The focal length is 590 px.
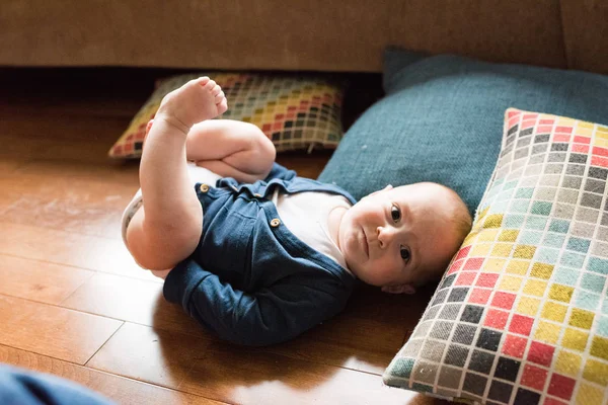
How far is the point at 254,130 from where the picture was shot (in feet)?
4.06

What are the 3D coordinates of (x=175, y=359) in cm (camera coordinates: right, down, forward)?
(-23, 28, 104)

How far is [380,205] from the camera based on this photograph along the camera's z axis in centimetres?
109

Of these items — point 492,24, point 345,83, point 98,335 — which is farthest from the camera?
point 345,83

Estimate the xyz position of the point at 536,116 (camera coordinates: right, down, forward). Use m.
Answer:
(0.44, -0.16, 1.11)

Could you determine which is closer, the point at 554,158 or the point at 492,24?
the point at 554,158

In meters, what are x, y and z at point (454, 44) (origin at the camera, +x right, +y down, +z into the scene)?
(0.39, -0.41, 1.53)

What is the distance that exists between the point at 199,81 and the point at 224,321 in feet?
1.35

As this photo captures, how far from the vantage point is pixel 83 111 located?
6.32 ft

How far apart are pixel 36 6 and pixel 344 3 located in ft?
3.04

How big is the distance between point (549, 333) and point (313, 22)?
3.52ft

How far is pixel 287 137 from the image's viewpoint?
157 cm

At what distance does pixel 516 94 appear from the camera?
1291mm

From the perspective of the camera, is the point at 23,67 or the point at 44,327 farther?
the point at 23,67

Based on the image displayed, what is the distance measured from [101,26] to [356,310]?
1.17 m

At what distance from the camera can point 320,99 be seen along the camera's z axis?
1.63 m

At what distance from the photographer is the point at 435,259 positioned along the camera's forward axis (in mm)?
1069

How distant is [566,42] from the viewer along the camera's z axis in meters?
1.43

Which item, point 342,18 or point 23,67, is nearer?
point 342,18

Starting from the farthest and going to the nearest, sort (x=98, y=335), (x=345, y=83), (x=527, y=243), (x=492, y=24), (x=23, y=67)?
(x=23, y=67), (x=345, y=83), (x=492, y=24), (x=98, y=335), (x=527, y=243)

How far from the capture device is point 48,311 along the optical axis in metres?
1.17

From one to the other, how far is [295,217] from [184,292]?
258 mm

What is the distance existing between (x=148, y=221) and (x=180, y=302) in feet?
0.52
